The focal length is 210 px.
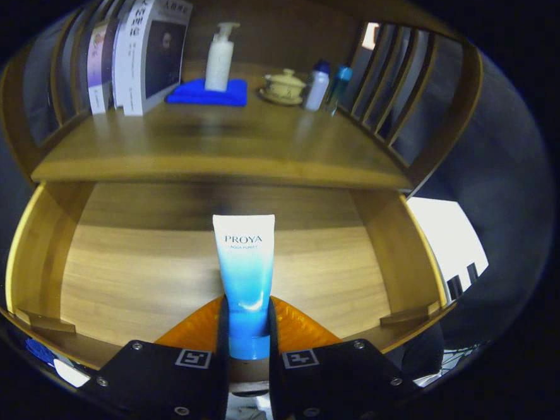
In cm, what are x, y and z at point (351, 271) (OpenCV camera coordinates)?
(11.3, 10.6, 29.0)

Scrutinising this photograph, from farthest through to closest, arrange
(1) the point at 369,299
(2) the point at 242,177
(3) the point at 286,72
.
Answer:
1. (3) the point at 286,72
2. (1) the point at 369,299
3. (2) the point at 242,177

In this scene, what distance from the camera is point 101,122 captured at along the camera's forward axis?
193 mm

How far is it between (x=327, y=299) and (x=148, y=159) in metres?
0.294

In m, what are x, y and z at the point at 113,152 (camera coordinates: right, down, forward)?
(-0.181, -0.076, 0.166)

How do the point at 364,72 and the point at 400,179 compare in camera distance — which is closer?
the point at 400,179

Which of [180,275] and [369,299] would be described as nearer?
[180,275]

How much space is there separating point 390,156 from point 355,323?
319mm

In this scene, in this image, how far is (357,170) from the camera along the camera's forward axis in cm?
26.6

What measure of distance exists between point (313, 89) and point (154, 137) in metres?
0.302

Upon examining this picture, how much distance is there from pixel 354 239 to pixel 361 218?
0.054m

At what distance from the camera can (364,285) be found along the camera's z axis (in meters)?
0.282

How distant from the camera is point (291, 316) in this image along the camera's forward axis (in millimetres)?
111

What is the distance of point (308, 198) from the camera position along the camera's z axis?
34.9 centimetres

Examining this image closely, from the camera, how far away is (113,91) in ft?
0.622

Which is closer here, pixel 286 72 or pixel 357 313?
pixel 357 313

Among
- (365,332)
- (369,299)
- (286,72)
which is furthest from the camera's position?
(286,72)

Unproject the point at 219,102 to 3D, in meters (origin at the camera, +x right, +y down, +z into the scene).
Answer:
(-0.093, -0.207, 0.291)

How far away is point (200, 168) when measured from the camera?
18.7 cm

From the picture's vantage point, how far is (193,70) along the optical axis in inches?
12.75

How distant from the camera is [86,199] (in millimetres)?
206

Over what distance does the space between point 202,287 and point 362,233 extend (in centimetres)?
27.1

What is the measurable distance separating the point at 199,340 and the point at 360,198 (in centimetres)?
35.9
